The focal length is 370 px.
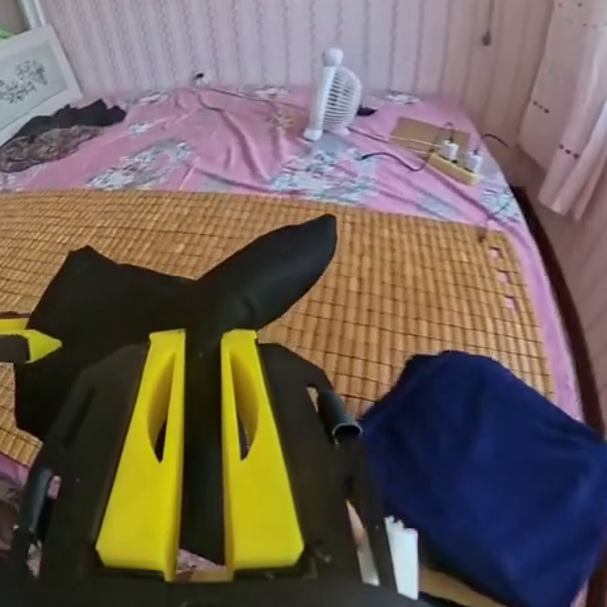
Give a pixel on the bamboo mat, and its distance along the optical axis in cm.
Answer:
(407, 279), 88.2 cm

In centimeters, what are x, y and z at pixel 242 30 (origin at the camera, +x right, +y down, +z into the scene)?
(-23.9, -155.2, 178.1)

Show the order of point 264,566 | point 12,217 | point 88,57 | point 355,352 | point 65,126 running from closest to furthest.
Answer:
point 264,566 → point 355,352 → point 12,217 → point 65,126 → point 88,57

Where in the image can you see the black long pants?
(132,305)

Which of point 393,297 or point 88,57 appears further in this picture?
point 88,57

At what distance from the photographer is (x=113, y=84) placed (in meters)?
2.026

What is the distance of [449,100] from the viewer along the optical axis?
1.909m

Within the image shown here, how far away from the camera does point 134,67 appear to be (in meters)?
1.944

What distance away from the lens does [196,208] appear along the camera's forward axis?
105.5 centimetres

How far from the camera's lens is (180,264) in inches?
34.49

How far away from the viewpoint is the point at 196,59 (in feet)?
6.288

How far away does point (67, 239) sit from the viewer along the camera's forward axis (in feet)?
3.091

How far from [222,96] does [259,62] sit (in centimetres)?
34.9

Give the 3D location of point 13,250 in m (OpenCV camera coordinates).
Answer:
(-0.891, -0.186, 0.907)

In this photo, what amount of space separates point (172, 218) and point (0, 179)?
3.577ft

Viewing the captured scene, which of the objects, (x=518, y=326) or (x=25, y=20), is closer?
(x=518, y=326)

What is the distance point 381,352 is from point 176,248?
56.9cm

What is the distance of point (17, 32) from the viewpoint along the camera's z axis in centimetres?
153.2

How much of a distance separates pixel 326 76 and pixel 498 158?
1216 millimetres
